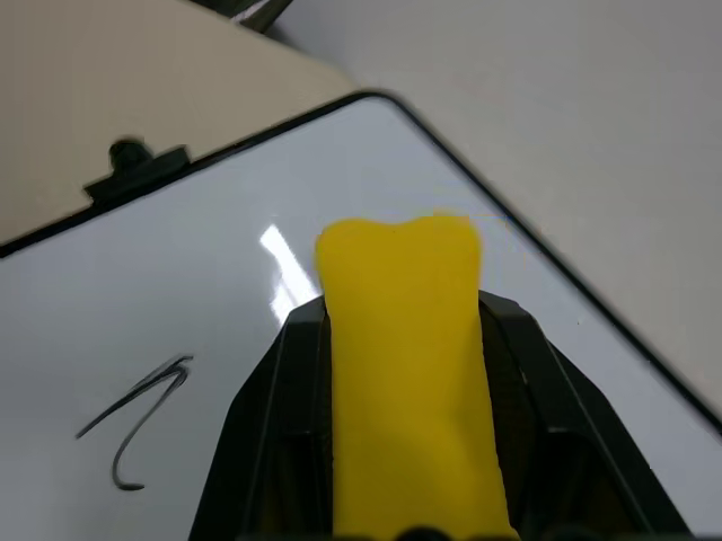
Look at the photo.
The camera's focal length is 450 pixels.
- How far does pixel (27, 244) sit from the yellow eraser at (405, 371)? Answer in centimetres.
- 10.2 centimetres
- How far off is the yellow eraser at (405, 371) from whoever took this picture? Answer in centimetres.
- 8.5 centimetres
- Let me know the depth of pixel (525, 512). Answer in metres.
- 0.068 metres
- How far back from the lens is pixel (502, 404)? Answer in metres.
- 0.075 metres
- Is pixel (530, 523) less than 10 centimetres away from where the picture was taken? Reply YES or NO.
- YES
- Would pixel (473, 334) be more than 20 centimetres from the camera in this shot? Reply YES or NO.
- NO
